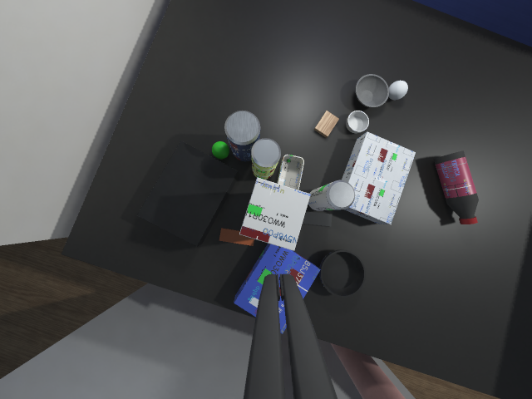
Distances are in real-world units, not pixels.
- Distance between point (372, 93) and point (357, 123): 9.1 cm
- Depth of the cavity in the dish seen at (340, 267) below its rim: 2.4 cm
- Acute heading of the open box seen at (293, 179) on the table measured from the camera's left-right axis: 78°
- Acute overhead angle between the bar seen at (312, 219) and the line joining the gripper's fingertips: 6°
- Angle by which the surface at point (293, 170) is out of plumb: 89°
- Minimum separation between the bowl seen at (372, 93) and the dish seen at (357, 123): 1.5 cm
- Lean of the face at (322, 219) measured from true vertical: 90°
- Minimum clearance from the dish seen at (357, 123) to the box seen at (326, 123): 1.8 cm
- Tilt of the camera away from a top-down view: 5°
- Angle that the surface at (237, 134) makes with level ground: 0°
